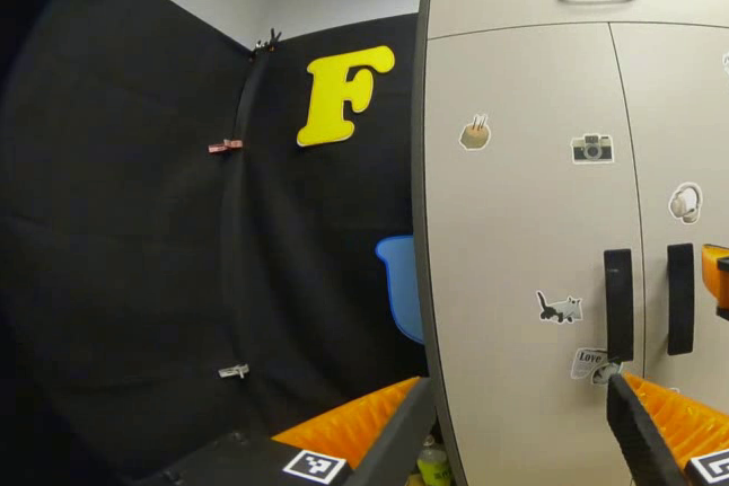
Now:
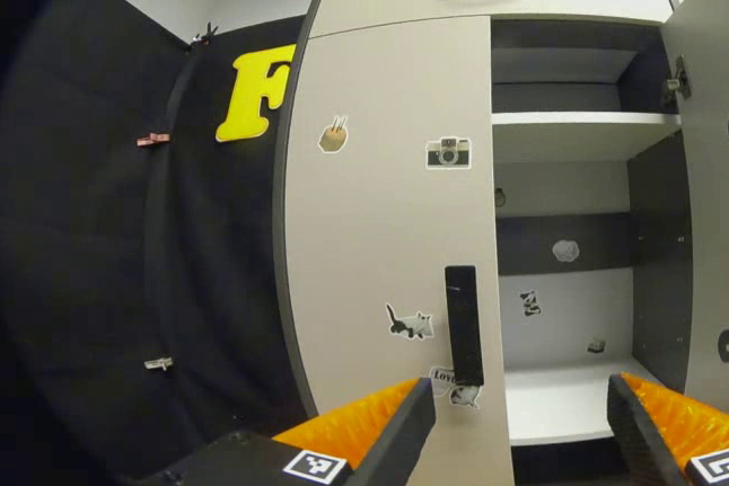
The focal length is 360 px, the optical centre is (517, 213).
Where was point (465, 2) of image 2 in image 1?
[579, 9]
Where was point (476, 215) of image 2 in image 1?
[622, 206]
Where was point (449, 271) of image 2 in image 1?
[607, 254]
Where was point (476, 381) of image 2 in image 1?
[623, 359]
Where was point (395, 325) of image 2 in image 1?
[545, 311]
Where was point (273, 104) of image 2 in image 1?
[358, 107]
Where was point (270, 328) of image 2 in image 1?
[361, 329]
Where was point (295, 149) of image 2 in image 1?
[432, 147]
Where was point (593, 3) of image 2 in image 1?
[691, 13]
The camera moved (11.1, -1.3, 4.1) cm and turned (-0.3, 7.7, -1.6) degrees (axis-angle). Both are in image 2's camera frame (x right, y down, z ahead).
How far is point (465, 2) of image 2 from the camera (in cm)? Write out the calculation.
Match in image 1: (579, 9)
Lens distortion: too large to triangulate
Estimated depth: about 40.8 cm
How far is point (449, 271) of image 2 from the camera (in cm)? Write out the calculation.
Match in image 1: (607, 254)
Lens distortion: too large to triangulate
Estimated depth: about 34.9 cm
